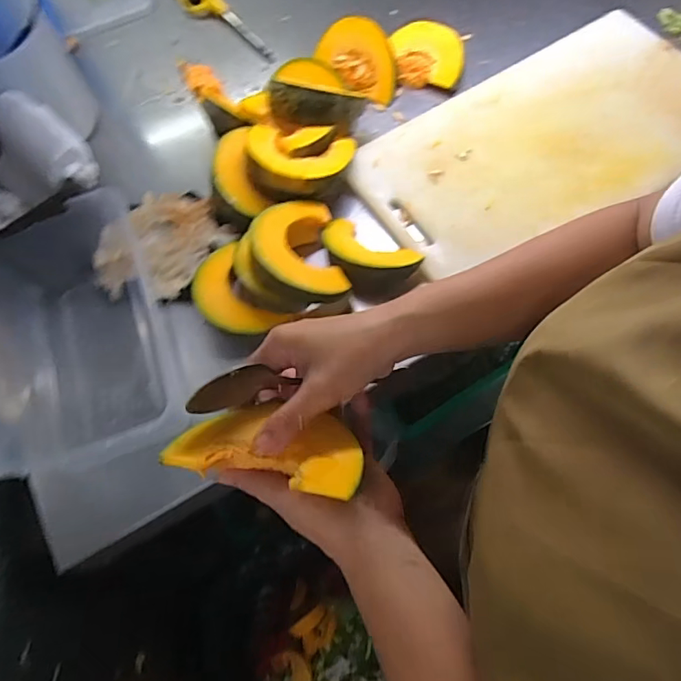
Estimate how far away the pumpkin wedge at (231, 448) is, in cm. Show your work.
Endpoints: (165, 448), (360, 484)
Actual size: about 13.1 cm
Size in pixels = sqrt((360 - 165)^2 + (484 - 448)^2) = 198 px
Focal length: about 510 px
Distance = focal length * actual size / size in pixels = 510 * 13.1 / 198 = 33.7 cm
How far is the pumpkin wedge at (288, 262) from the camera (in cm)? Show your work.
Endpoints: (280, 203), (310, 306)
Actual size: about 10.8 cm
Size in pixels = sqrt((310 - 280)^2 + (306 - 203)^2) = 107 px
Distance = focal length * actual size / size in pixels = 510 * 10.8 / 107 = 51.5 cm
